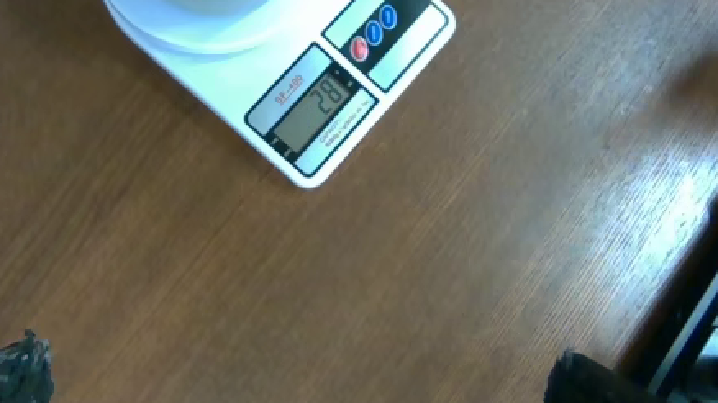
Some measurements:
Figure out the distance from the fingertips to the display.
9.9 inches
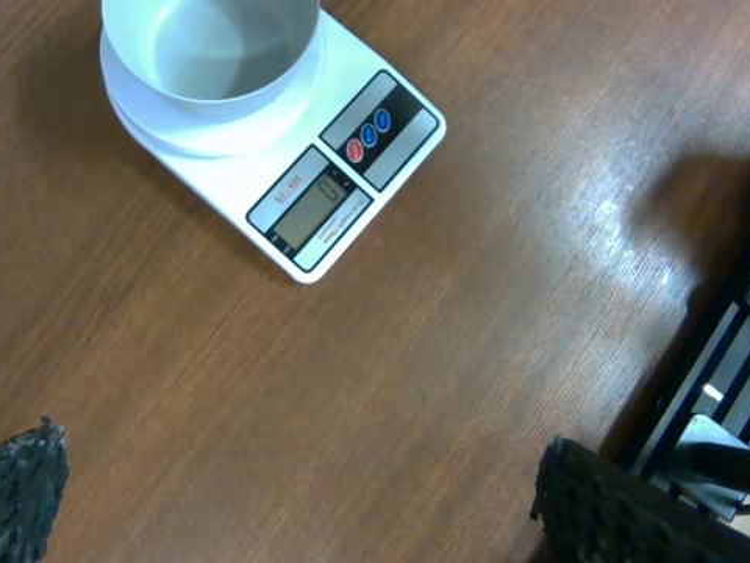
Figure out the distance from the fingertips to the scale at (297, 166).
10.2 inches
